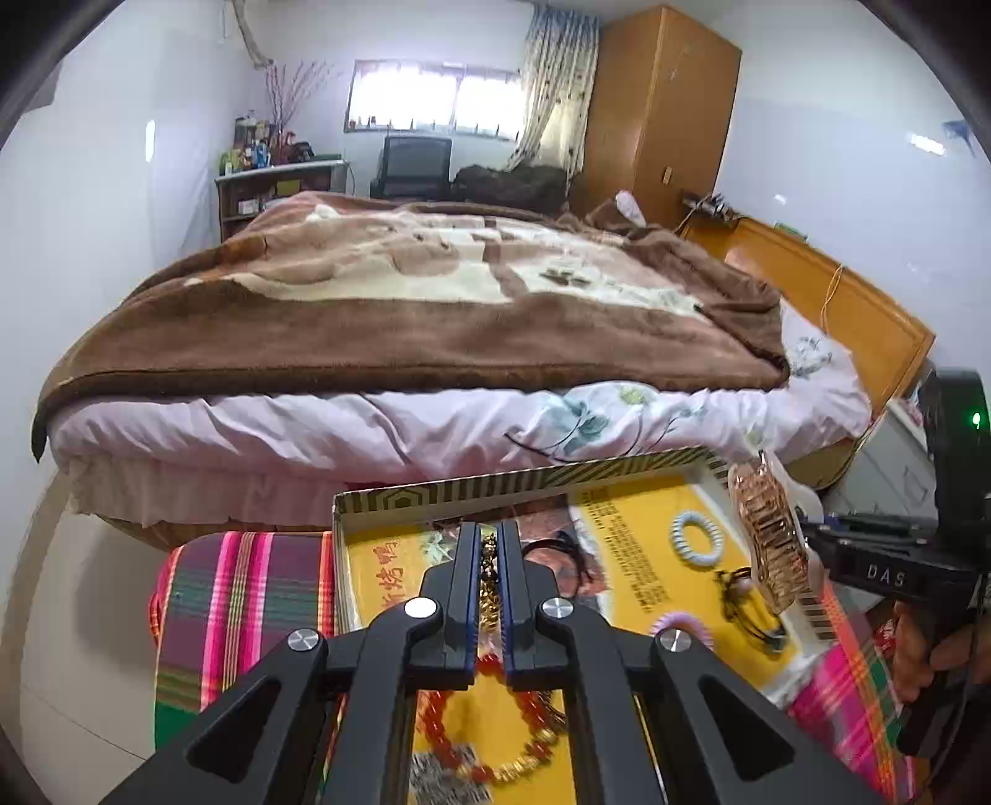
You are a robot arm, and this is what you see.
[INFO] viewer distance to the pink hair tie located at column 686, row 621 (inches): 8
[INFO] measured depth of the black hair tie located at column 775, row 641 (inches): 8
